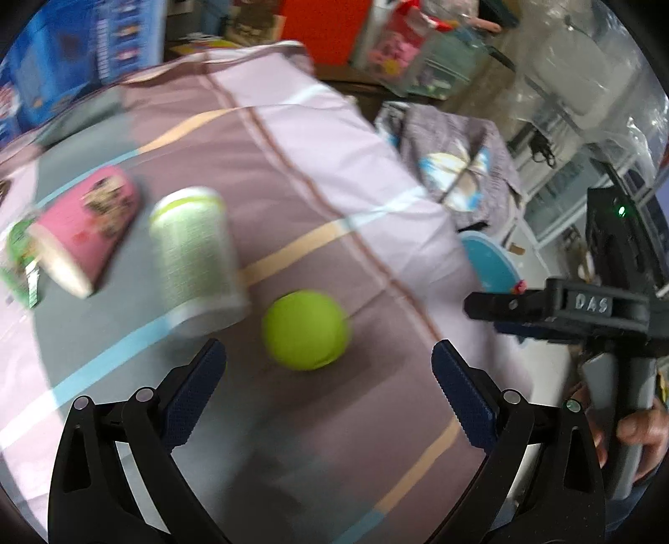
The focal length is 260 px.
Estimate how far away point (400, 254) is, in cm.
24.1
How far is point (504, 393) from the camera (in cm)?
6.4
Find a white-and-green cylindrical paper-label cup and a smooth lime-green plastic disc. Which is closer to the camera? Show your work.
White-and-green cylindrical paper-label cup: pixel (195, 255), depth ≈ 13.5 cm
Smooth lime-green plastic disc: pixel (307, 331), depth ≈ 16.4 cm
Comparison: 13.5 < 16.4
Closer to the camera: white-and-green cylindrical paper-label cup
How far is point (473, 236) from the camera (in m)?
0.411
